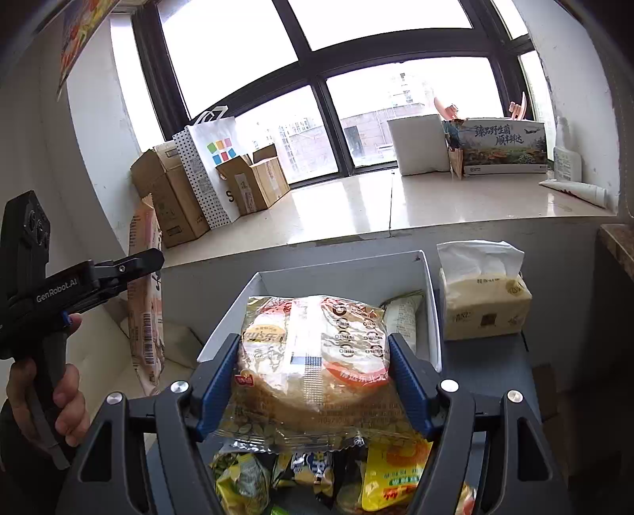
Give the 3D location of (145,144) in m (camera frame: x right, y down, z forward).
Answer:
(-0.763, -0.593, 0.799)

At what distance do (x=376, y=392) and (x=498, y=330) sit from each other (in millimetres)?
314

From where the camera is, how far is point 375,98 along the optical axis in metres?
0.701

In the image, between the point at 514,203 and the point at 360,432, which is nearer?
the point at 360,432

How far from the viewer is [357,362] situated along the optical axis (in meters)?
0.095

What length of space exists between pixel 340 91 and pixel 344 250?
701 millimetres

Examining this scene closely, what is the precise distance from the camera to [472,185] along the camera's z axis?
466 mm

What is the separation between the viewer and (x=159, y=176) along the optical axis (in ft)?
2.276

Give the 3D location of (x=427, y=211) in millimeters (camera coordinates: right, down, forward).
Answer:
(217, -118, 414)

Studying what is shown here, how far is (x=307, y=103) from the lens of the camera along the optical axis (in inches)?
30.72

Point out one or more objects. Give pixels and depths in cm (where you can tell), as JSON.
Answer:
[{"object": "white open box", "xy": [345, 273], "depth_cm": 38.6}, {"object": "white foam box", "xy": [418, 145], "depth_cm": 58.7}, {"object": "clear-wrapped round cake packet", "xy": [313, 357]}, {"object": "dotted paper bag", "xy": [214, 159], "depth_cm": 76.2}, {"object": "printed carton", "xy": [503, 147], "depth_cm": 43.5}, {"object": "tissue pack", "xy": [484, 297], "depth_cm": 26.5}]

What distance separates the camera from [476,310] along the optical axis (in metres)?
0.269

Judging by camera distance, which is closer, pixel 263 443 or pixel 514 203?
pixel 263 443

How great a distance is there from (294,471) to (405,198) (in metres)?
0.538

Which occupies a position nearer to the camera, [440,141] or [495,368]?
[495,368]

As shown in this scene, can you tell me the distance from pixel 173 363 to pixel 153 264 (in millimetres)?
936

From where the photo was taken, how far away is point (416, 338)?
327mm

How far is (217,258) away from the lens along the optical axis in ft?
1.854
